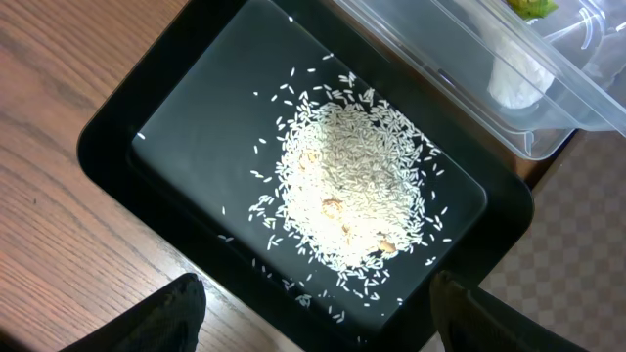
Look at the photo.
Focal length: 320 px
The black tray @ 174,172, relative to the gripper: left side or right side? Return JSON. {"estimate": "left"}
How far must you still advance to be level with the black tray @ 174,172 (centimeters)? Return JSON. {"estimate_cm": 15.0}
